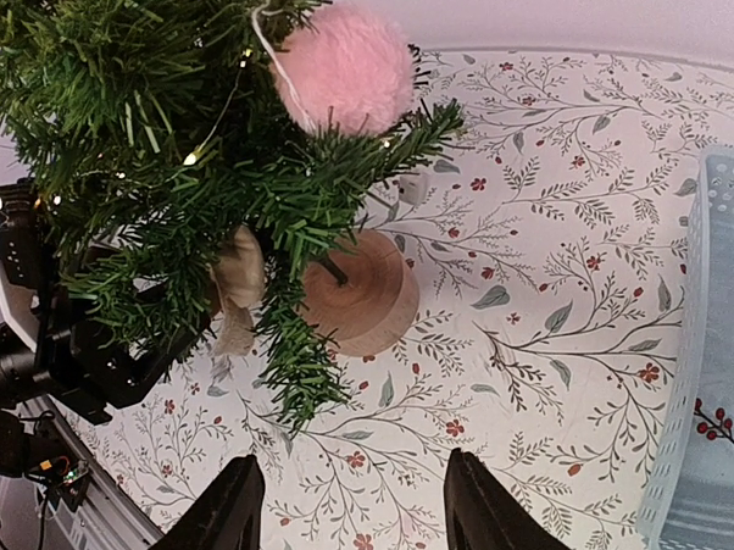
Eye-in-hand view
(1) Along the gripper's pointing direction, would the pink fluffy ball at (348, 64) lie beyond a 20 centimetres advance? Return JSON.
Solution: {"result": false}
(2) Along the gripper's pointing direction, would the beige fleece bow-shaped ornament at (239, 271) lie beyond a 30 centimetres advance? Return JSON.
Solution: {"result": false}
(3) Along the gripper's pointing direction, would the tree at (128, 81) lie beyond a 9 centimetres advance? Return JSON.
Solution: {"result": false}
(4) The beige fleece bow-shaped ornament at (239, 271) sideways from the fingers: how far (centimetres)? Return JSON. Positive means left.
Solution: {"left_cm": 5.7}
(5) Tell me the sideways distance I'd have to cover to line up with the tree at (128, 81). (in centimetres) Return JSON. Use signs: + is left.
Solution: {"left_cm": 6.4}
